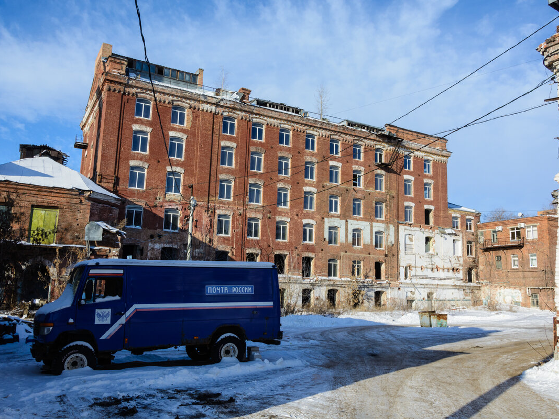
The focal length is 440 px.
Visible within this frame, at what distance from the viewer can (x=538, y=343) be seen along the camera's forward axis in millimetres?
17831

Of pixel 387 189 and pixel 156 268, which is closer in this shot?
pixel 156 268

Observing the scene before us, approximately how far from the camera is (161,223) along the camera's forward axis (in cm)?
3125

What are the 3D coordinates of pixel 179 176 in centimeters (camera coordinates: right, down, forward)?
(-729, -244, 3239)

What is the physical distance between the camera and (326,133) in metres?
38.6

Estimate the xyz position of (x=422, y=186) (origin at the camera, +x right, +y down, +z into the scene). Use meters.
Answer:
(14.05, -2.30, 42.79)

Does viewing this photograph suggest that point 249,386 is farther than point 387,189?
No

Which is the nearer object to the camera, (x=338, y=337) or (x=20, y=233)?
(x=20, y=233)

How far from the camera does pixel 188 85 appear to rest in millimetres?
36959

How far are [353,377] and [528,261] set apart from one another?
4484cm

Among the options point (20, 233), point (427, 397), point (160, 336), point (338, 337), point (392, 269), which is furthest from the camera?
point (392, 269)

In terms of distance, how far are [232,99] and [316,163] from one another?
8.79 m

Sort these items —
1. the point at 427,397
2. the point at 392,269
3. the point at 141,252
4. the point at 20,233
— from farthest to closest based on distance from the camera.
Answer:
the point at 392,269, the point at 141,252, the point at 20,233, the point at 427,397

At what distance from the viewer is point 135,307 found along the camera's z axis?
437 inches

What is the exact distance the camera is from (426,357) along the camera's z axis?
14208mm

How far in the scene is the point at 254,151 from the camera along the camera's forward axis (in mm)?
35324

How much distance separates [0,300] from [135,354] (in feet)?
15.6

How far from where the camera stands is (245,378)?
404 inches

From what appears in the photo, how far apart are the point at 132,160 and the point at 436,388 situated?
26569mm

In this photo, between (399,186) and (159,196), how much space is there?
73.4ft

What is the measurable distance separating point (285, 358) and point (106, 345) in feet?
16.5

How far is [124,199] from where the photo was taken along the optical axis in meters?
30.3

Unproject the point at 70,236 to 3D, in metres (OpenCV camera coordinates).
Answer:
(-11.89, 1.53, 25.33)
